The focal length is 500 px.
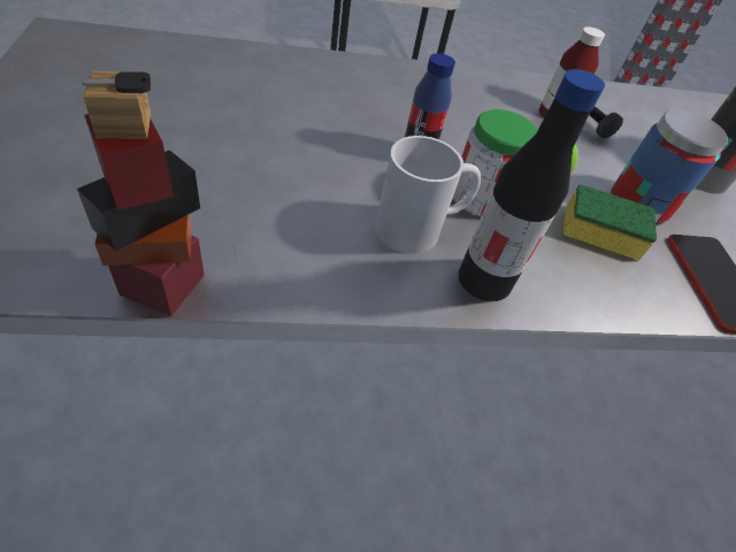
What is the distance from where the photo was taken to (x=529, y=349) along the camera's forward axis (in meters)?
1.411

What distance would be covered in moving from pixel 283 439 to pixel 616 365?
3.108 ft

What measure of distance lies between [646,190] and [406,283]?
0.337 meters

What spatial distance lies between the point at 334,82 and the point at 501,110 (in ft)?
0.992

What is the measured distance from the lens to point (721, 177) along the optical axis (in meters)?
0.695

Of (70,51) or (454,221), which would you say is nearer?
(454,221)

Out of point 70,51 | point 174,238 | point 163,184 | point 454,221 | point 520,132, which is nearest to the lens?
point 163,184

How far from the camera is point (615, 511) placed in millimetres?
1148

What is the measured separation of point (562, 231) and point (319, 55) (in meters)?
0.481

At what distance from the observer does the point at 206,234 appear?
0.527 meters

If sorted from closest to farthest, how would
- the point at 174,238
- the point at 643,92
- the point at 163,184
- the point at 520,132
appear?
the point at 163,184
the point at 174,238
the point at 520,132
the point at 643,92

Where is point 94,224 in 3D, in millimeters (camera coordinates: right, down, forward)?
(-215, -40, 393)

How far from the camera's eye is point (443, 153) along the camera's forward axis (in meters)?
0.527

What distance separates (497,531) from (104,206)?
3.440 ft

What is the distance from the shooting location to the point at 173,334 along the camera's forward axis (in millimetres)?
469

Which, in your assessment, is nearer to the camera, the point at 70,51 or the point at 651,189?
the point at 651,189

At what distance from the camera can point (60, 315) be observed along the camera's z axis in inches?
17.36

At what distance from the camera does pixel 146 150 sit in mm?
344

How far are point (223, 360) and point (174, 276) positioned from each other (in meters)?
0.866

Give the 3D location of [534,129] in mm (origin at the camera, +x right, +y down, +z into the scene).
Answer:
(184, -162, 553)

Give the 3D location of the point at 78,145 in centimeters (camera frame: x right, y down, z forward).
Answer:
(-34.0, -15.3, 58.8)

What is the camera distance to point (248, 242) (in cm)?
52.9
